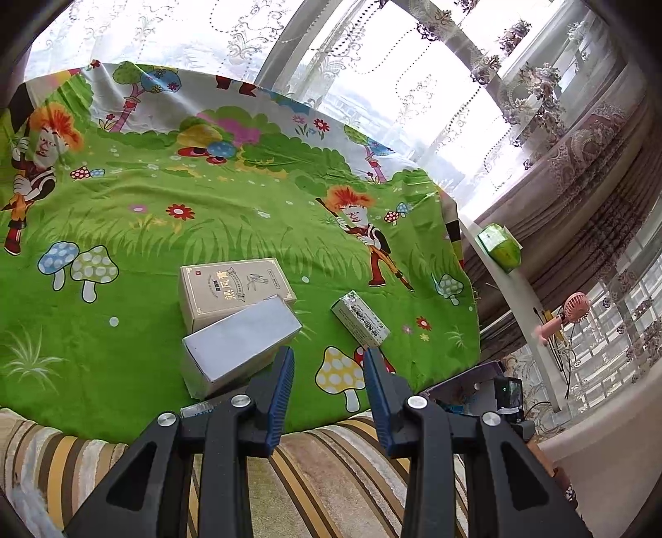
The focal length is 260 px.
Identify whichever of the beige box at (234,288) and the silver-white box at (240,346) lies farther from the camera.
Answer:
The beige box
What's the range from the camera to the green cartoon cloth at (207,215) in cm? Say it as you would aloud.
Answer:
Thirty-one centimetres
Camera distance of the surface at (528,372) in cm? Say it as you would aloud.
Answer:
One hundred twenty-six centimetres
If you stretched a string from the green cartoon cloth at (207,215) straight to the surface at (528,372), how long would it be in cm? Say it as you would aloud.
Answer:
One hundred ninety-three centimetres
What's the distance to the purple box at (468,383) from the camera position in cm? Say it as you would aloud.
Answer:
Fifty-one centimetres
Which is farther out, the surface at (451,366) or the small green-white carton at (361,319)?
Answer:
The surface at (451,366)
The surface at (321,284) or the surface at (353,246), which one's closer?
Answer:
The surface at (321,284)
